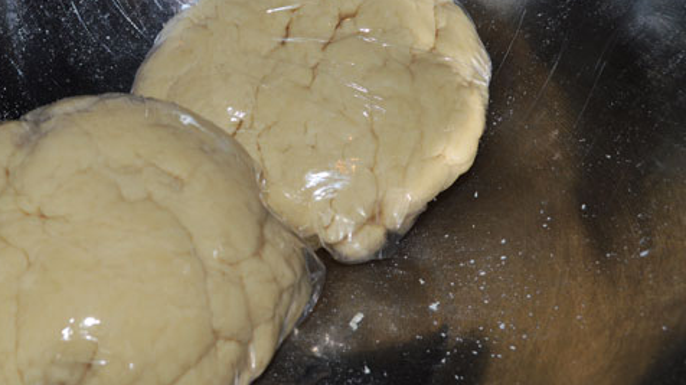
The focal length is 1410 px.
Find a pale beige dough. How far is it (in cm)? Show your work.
Position in the image: (335, 87)
Edges: (185, 9), (470, 162)
Apparent size = sqrt((470 - 185)^2 + (162 - 9)^2) = 323 px
True size: about 12.5 cm
Distance = focal length * true size / apparent size = 1410 * 12.5 / 323 = 54.6 cm
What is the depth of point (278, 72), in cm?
54.6
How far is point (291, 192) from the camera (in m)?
0.53
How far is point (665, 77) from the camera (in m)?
0.52
